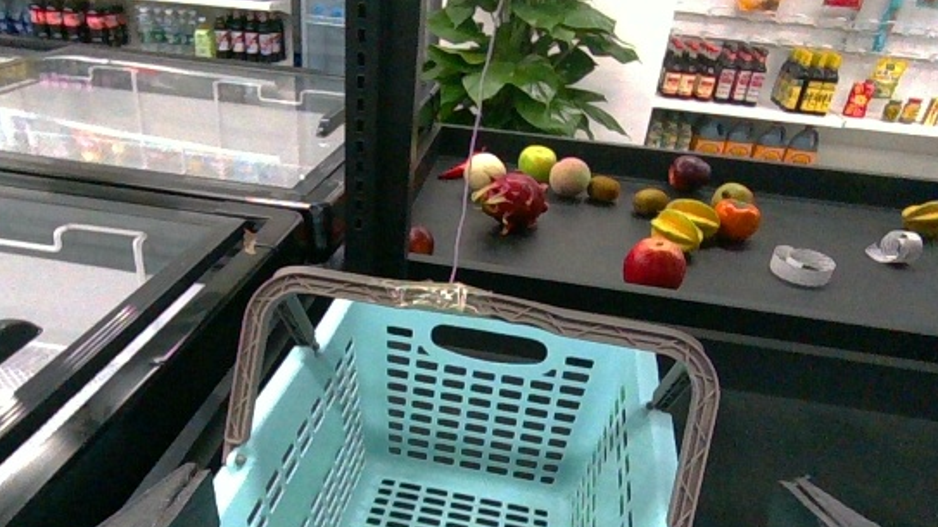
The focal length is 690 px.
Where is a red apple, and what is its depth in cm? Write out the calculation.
Location: (655, 261)
Opposite edges: (626, 258), (686, 266)
Apparent span = sqrt((686 - 626)^2 + (266 - 258)^2) = 61 px
Real span ≈ 9.3 cm
Depth = focal length * real span / apparent span = 690 * 9.3 / 61 = 105.2 cm
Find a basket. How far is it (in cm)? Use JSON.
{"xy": [455, 495], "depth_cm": 69.9}
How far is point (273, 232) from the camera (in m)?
0.845
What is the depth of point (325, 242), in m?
0.952
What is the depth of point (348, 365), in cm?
63.2
